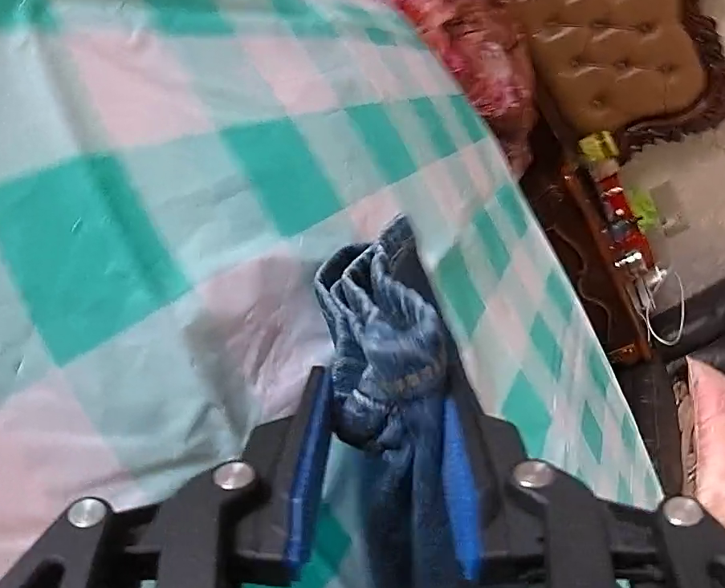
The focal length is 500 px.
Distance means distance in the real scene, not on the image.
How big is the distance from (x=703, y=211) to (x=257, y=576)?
5.705ft

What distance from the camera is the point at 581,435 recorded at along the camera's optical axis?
1.441ft

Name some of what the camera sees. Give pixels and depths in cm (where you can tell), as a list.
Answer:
- sheet (69, 213): 13.8 cm
- pants (391, 326)

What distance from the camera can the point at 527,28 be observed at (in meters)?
1.258

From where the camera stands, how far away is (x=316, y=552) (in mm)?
170

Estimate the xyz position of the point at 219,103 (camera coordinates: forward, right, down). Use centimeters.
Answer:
(21.5, -6.9, -8.9)

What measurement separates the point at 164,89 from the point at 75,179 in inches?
2.75

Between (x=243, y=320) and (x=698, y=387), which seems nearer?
(x=243, y=320)

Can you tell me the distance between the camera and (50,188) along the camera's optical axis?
13.5 centimetres

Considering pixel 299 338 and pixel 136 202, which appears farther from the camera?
pixel 299 338

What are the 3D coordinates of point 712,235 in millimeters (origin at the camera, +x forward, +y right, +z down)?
(1357, 1176, -179)

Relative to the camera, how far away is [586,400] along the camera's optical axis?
1.607 ft

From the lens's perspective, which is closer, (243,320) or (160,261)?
(160,261)

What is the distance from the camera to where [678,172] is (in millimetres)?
1329

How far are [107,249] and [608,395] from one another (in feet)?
1.948

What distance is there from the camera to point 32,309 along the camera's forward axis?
12.0cm

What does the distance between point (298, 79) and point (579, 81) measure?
1.300 m

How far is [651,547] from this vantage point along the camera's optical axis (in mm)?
60
